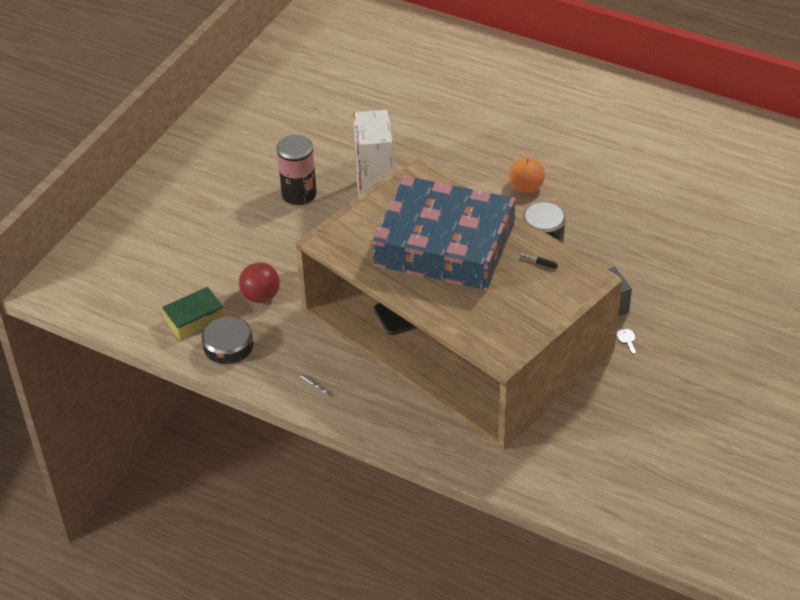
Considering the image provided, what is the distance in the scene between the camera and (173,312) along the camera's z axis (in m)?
2.72

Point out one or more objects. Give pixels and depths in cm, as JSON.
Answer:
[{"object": "sponge", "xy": [193, 312], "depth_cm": 272.1}, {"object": "can", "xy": [296, 169], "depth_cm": 288.1}]

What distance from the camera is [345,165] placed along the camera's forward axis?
9.924 feet

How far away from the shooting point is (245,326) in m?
2.69

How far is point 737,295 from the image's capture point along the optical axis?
9.073ft

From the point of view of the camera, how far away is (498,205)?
8.558ft

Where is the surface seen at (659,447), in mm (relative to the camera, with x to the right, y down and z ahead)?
(413, 235, 2539)

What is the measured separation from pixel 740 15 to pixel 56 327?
248.5cm

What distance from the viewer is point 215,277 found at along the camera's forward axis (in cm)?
282.7

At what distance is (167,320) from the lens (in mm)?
2739

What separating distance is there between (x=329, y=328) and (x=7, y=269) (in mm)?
575

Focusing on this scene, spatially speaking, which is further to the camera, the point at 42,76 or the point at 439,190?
the point at 42,76

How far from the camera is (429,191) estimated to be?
2.64m

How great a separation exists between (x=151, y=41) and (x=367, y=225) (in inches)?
79.57

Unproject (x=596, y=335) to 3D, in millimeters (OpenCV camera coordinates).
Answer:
(320, 58, 2598)

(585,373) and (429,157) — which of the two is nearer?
(585,373)

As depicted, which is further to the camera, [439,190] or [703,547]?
[439,190]

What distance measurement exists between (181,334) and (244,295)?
12.9 cm
